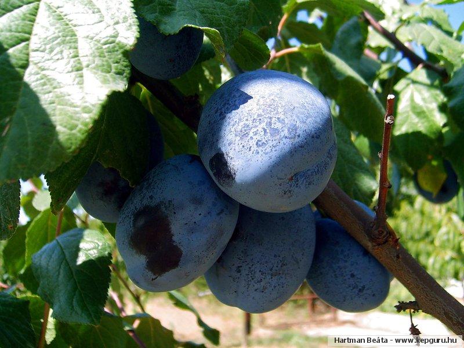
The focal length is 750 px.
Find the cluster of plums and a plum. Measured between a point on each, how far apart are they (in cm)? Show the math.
Cluster of plums: at (236, 196), depth ≈ 23.8 cm
Plum: at (268, 140), depth ≈ 22.9 cm
Difference in the image plane ≈ 2.0 cm
Depth difference = 23.8 − 22.9 = 0.9 cm
Straight-line distance = √(difference in the image plane² + depth difference²) = √(2.0² + 0.9²) = 2.2 cm
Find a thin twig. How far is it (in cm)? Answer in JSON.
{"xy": [383, 180], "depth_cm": 24.9}
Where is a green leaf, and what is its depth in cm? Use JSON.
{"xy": [107, 148], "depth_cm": 25.7}
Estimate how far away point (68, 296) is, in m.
0.284
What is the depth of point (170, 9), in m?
0.232
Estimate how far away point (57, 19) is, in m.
0.214
